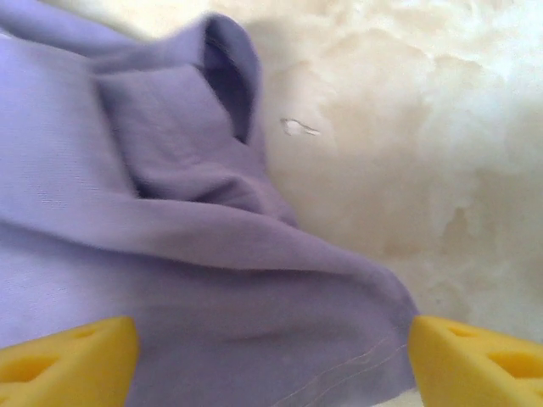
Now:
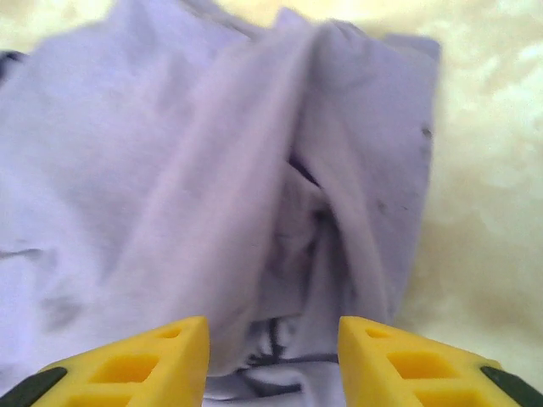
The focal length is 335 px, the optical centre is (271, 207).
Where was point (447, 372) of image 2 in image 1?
on the gripper
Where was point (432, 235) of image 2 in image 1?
[492, 185]
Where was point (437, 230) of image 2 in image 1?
[499, 179]
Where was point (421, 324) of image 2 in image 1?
[468, 291]
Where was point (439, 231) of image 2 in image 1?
[501, 181]
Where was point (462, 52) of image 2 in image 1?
out of view
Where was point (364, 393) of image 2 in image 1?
on the gripper
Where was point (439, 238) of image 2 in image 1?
[501, 190]
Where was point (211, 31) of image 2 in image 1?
out of view
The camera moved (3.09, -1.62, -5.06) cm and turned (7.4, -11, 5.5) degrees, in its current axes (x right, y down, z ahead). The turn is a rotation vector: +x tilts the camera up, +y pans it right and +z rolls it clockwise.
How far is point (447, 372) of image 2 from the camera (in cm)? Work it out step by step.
Match in image 1: it moves with the camera, so can't triangulate
Depth by eye ≈ 6.5 cm
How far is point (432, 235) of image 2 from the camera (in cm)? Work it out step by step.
Match in image 1: (492, 185)
Lens distortion: small
With the camera's turn undone = (492, 185) rotated by (-7.4, 11, -5.5) degrees = (596, 200)
Parallax in x = 596 - 432 = 164 px
Pixels from centre = 596 - 271 = 325 px
Depth = (focal length · move right - pixels from centre · move ahead) / parallax = (335 · 3.09 - 325 · (-5.06)) / 164 = (1035.15 - (-1644.5)) / 164 = 2679.65 / 164 = 16.3 cm
